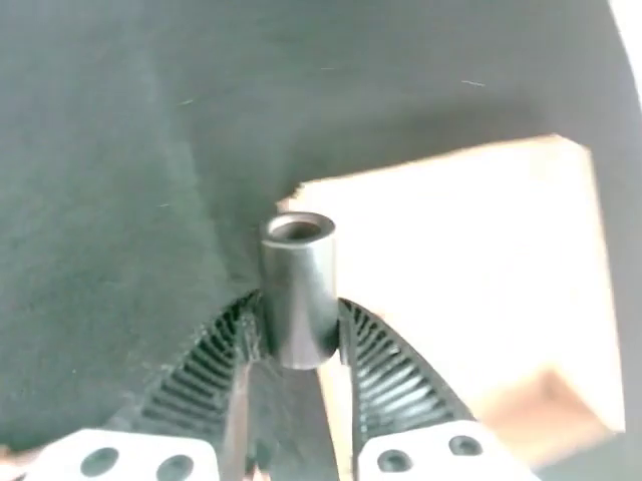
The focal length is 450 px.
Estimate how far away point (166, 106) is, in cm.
21.4
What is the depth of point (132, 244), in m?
0.215
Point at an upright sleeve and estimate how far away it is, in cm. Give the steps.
Position in the image: (298, 272)
Opposite edges: (297, 212), (303, 369)
Apparent size = √((303 − 297)² + (369 − 212)²) = 157 px
Physical size ≈ 4.3 cm
Depth = focal length × physical size / apparent size = 450 × 4.3 / 157 = 12.3 cm
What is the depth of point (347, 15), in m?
0.237
